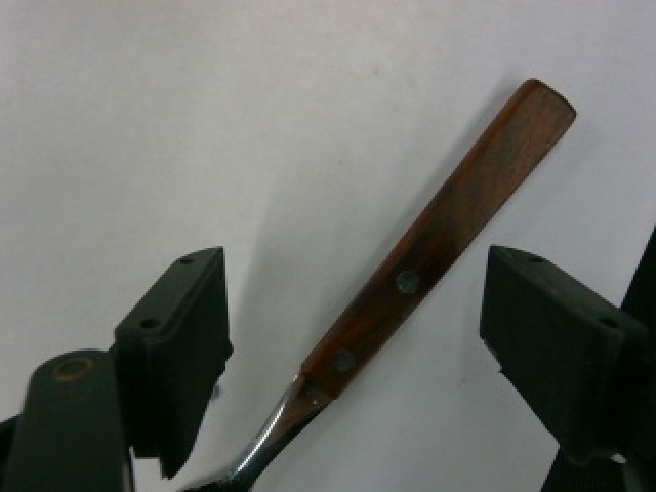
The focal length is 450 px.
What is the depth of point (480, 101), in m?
0.120
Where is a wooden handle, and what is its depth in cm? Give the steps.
Pixel: (531, 121)
Opposite edges: (310, 382), (555, 93)
Span in pixels = sqrt((555 - 310)^2 + (382 - 93)^2) = 379 px
Real span ≈ 9.9 cm
Distance from the camera = focal length * real span / span in pixels = 450 * 9.9 / 379 = 11.8 cm
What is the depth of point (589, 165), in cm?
12.2
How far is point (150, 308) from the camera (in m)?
0.074
